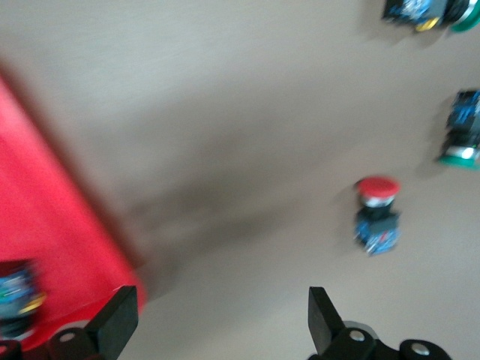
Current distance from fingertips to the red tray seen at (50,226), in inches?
My estimate: 7.5 inches.
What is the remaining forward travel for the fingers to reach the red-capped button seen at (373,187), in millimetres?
Around 139 millimetres to go.
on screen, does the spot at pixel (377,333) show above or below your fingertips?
The spot at pixel (377,333) appears below the fingertips in the image.
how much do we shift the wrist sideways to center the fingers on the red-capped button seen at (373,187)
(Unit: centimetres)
Roughly 14.6 centimetres right for the red-capped button seen at (373,187).
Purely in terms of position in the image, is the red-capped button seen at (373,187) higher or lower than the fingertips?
The red-capped button seen at (373,187) is higher in the image.
